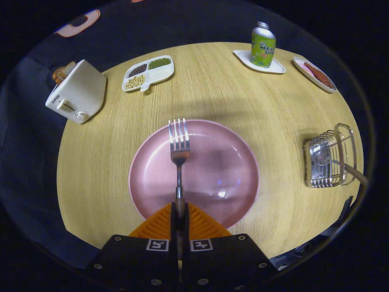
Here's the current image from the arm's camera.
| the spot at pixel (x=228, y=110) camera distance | 0.246 m |
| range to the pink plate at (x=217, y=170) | 0.207 m |
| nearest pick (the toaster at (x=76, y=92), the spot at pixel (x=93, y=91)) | the toaster at (x=76, y=92) |
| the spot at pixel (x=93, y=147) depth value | 0.275 m |
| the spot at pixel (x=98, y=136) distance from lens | 0.284 m |
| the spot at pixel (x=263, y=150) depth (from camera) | 0.212 m |
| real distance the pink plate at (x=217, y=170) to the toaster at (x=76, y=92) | 0.378 m |
